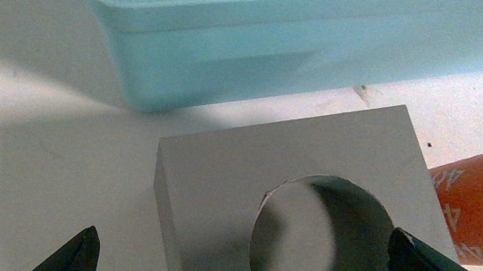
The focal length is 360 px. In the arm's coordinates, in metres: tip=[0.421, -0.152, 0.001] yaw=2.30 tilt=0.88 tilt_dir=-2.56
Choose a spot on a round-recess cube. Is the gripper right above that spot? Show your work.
Round-recess cube: pixel (204, 196)
Going straight down, the gripper lands at: (234, 232)
Error right in the image ~ -0.009 m
Error up in the image ~ 0.011 m
Image right, in the arm's axes = (cos(yaw), sin(yaw)) = (cos(2.30), sin(2.30)) = (-0.666, 0.746)
Image up, in the arm's axes = (-sin(yaw), cos(yaw)) = (-0.746, -0.666)
Move = error right * image right + error up * image up = -0.009 * (-0.666, 0.746) + 0.011 * (-0.746, -0.666) = (-0.002, -0.014) m
Target = tip + move = (0.421, -0.152) + (-0.002, -0.014) = (0.419, -0.166) m
Distance to move = sqrt((-0.002)**2 + (-0.014)**2) = 0.014 m
Lined up (within 0.02 m)? 0.014 < 0.02, so yes
